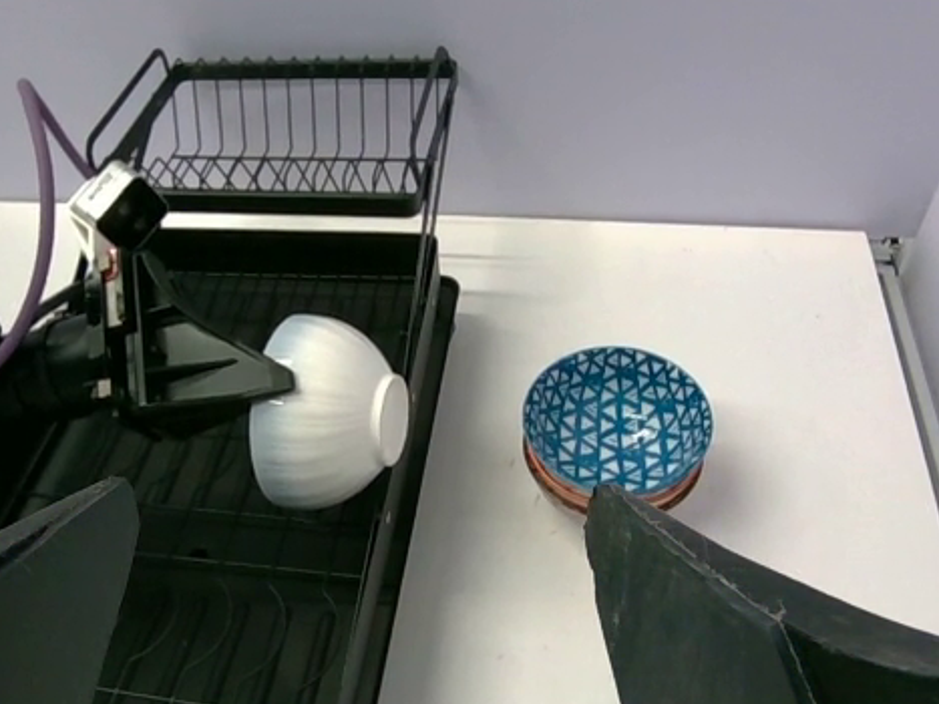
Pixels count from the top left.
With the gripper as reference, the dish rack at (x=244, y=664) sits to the left.
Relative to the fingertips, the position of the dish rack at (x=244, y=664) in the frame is lower.
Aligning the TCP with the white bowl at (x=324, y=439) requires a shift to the left.
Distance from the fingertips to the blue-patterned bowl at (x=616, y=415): 17.3 inches.
